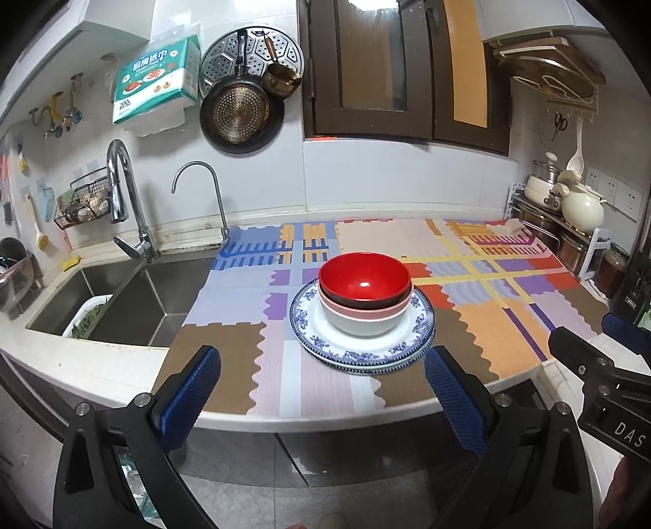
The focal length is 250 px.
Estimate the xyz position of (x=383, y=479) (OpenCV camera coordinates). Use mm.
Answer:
(222, 744, 673)

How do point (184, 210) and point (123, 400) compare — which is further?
point (184, 210)

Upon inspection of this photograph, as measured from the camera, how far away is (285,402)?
0.266 metres

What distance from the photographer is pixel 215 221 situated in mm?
684

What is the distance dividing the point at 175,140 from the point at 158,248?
339 millimetres

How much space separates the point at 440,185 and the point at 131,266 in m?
1.029

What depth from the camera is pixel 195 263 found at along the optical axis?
60.9 cm

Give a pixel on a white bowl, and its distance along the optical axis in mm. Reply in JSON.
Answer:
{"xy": [363, 324], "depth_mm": 289}

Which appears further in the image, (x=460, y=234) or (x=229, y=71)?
(x=460, y=234)

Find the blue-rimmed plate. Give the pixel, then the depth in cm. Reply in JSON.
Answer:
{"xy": [362, 354], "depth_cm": 29.8}

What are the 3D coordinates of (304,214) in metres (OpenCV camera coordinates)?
(-0.050, -0.177, 0.695)

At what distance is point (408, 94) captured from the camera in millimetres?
501

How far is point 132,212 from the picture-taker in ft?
2.093

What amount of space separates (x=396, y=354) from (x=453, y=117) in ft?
2.484

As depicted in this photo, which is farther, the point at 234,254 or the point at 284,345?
the point at 234,254

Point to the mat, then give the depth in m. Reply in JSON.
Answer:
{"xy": [480, 309], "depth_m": 0.380}

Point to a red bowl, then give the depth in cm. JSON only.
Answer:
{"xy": [363, 276], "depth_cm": 36.6}

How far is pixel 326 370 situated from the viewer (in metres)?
0.305

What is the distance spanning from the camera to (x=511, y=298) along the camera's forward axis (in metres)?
0.397

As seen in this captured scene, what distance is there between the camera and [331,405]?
0.863ft

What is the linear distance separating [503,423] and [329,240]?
1.938 ft
